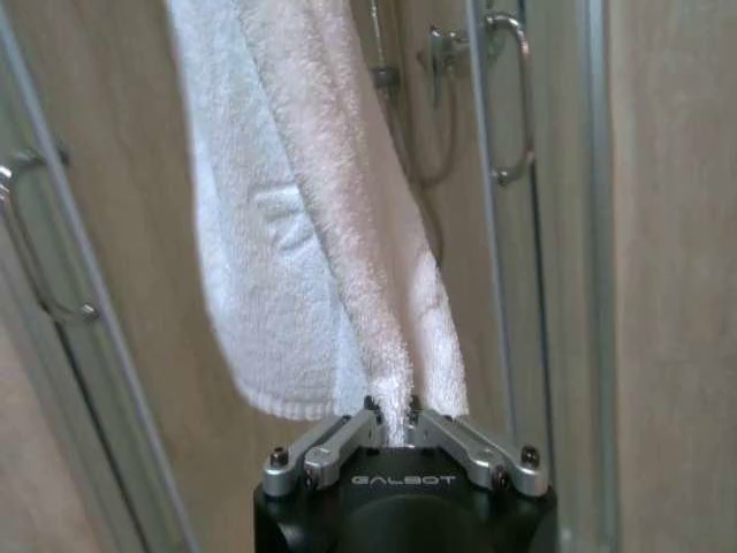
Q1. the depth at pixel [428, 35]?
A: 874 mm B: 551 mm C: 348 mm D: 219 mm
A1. A

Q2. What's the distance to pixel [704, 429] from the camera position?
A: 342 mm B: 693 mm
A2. B

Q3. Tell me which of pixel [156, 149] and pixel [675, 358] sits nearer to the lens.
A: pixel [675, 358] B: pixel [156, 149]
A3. A

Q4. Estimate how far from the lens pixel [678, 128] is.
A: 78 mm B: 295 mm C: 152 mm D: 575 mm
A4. D

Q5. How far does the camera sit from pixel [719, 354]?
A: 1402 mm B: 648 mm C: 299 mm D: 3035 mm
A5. B

